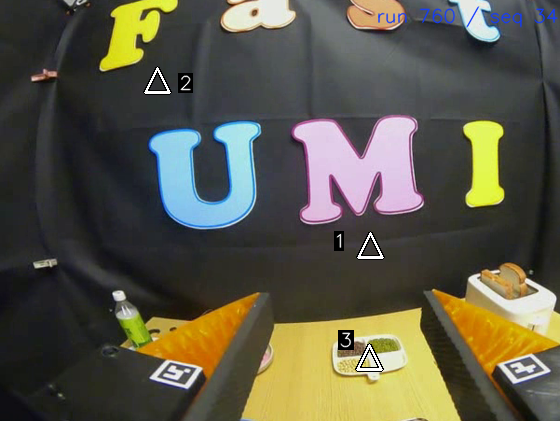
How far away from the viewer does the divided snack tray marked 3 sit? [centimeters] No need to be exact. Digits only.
58
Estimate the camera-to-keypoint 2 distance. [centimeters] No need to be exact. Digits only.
73
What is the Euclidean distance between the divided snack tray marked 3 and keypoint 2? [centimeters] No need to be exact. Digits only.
95
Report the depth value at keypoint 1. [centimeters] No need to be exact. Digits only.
77
